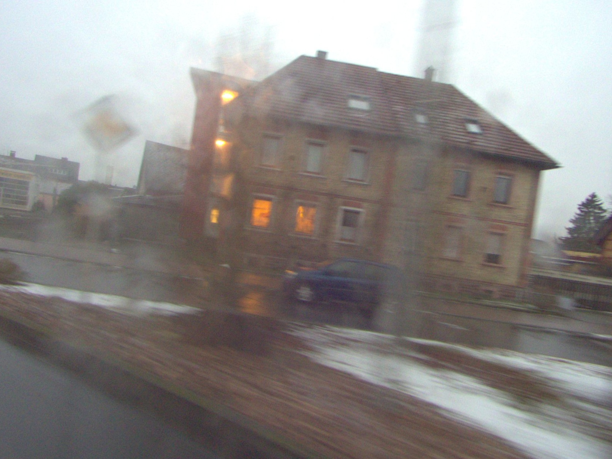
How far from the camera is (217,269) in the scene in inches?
237

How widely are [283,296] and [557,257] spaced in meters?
37.5

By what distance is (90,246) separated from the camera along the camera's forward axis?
1630 cm

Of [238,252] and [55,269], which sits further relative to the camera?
[55,269]

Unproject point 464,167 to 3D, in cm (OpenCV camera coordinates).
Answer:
(258, -96, 608)

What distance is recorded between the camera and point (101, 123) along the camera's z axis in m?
5.24

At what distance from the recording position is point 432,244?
6.23m

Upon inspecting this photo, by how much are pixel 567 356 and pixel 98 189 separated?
1009 inches

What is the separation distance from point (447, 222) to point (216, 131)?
399cm

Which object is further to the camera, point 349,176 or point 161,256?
point 349,176

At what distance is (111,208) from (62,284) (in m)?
13.3

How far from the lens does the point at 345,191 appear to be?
18.9m

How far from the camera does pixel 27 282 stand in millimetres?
7548

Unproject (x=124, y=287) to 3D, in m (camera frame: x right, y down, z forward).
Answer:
(-4.39, 1.35, 9.22)

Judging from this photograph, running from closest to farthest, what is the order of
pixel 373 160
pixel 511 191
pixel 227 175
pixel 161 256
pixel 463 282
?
pixel 463 282, pixel 161 256, pixel 373 160, pixel 227 175, pixel 511 191

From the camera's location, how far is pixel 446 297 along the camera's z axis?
234 inches

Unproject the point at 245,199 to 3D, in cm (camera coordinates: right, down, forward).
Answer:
(-99, -48, 626)

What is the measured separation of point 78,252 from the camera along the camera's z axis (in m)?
13.9

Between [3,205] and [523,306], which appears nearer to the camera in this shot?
[523,306]

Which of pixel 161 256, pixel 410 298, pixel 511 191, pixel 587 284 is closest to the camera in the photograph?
pixel 410 298

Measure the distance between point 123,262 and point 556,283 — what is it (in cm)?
2045

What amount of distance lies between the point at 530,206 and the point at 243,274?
18615 mm

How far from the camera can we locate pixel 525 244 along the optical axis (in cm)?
1940
